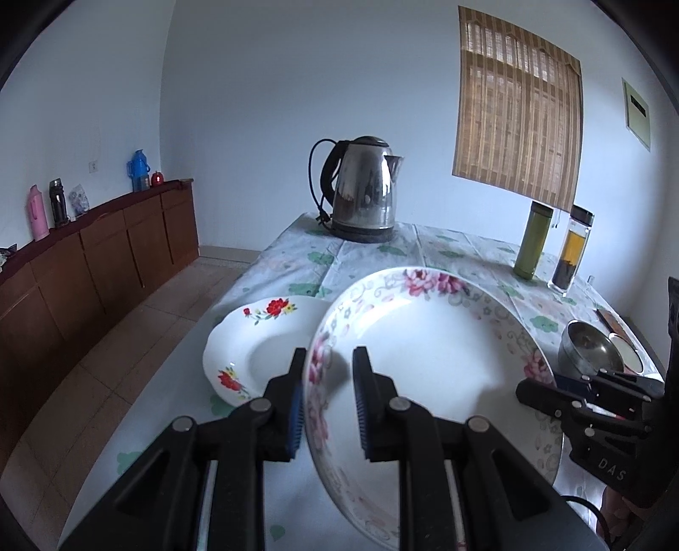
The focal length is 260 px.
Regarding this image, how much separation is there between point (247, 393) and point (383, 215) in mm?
508

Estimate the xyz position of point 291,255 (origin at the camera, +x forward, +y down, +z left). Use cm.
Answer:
(51.2, -6.8, 8.0)

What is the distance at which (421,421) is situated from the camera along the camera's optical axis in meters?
0.069

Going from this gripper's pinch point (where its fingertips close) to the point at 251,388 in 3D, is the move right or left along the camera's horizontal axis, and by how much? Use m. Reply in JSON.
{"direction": "left", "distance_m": 0.078}

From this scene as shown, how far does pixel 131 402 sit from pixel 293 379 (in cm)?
138.5

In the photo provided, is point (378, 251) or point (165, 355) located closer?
point (378, 251)

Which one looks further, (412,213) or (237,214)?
(237,214)

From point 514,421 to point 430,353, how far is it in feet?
0.260

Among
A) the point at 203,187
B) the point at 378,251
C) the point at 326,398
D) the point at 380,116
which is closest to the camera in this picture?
the point at 326,398

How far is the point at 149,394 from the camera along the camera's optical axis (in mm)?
207

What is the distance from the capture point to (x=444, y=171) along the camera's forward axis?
1.590m

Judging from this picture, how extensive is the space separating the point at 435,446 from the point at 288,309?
27.9 cm

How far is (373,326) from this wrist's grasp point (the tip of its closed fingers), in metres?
0.038

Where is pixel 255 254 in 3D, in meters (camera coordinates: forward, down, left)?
(2.213, -0.308, 0.674)

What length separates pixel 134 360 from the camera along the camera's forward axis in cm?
114.4

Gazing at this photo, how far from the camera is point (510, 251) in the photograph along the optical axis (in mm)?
668

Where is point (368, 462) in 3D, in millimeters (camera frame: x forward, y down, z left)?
(101, 81, -17)

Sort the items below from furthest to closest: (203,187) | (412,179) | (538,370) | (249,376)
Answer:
1. (203,187)
2. (412,179)
3. (249,376)
4. (538,370)

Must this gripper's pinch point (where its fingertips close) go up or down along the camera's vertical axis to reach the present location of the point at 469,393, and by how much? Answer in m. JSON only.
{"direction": "down", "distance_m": 0.033}

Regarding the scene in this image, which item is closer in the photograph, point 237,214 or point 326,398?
point 326,398

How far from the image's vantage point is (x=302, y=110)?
5.086 ft

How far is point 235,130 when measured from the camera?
5.573 feet

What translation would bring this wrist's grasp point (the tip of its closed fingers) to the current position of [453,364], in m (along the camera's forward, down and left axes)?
(0.024, 0.015, -0.081)

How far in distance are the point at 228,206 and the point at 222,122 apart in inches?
29.98

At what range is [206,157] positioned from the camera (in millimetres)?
1852

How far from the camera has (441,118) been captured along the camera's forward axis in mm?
1397

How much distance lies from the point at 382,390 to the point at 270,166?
6.741ft
